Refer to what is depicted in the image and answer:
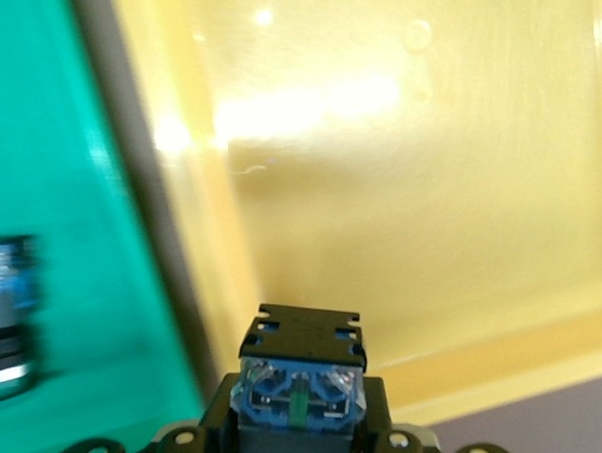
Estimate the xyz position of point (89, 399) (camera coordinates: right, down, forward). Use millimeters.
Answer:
(-113, 93, 258)

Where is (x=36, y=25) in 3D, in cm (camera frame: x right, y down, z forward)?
(-12.2, -9.3, 22.6)

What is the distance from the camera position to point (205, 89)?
0.231 m

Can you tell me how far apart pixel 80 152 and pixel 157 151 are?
4.9 centimetres

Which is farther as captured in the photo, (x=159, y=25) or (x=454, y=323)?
(x=454, y=323)

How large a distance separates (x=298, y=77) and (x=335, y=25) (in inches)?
1.24

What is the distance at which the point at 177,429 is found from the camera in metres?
0.123

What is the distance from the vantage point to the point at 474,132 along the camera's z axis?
24.4 centimetres

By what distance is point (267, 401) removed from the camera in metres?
0.129

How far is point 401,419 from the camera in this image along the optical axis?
243 millimetres

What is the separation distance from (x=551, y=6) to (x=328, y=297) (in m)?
0.194

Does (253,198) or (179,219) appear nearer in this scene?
(179,219)

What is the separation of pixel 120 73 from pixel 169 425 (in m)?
0.172

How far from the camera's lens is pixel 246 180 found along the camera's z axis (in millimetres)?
242

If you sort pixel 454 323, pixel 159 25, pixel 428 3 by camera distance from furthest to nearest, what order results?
pixel 454 323 > pixel 428 3 > pixel 159 25

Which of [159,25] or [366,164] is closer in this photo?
[159,25]

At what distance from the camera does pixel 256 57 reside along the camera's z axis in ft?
0.762

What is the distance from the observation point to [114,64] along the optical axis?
229 millimetres

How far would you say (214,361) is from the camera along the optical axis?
0.255m

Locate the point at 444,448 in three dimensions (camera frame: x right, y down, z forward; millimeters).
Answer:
(87, 135, 274)

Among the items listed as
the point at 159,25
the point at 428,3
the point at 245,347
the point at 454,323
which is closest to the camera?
the point at 245,347

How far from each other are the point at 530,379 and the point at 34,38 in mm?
303

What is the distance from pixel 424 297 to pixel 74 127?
20.0 centimetres
